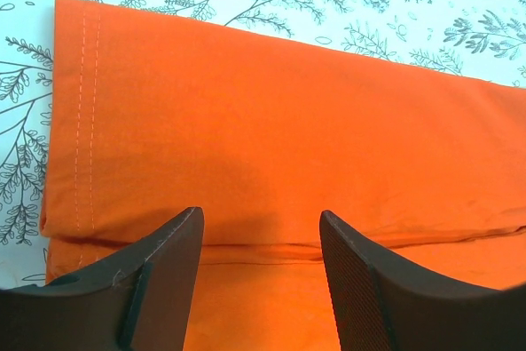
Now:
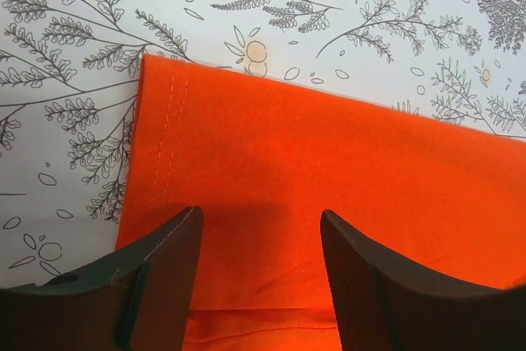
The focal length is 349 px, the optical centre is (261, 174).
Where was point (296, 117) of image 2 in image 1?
[194, 109]
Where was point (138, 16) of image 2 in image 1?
[10, 43]
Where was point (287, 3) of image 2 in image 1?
[166, 1]
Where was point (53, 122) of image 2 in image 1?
out of view
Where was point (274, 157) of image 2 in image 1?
[179, 152]
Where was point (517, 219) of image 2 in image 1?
[467, 166]
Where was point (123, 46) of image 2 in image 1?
[0, 75]
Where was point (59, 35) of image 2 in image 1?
out of view
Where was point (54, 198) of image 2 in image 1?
out of view
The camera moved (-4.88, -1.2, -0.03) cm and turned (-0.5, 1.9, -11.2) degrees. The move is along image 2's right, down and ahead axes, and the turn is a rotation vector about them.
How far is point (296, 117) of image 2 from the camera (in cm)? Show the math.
Same point in image 1: (194, 109)
Lens distortion: small
Without the rotation = (194, 109) rotated by (0.5, -1.9, 11.2) degrees = (196, 92)
Shift in x = 196 − 296 = -100 px
Pixels from centre = 196 − 261 = -65 px
Depth = (focal length × move right − pixels from centre × move ahead) / shift = (349 × (-4.88) − (-65) × (-0.03)) / (-100) = (-1703.12 − 1.95) / (-100) = -1705.07 / (-100) = 17.1 cm
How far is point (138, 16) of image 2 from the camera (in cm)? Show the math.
Same point in image 1: (10, 43)
Lens distortion: small
Without the rotation = (10, 43) rotated by (0.5, -1.9, 11.2) degrees = (23, -12)
Shift in x = 23 − 138 = -115 px
Pixels from centre = 23 − 261 = -238 px
Depth = (focal length × move right − pixels from centre × move ahead) / shift = (349 × (-4.88) − (-238) × (-0.03)) / (-115) = (-1703.12 − 7.14) / (-115) = -1710.26 / (-115) = 14.9 cm
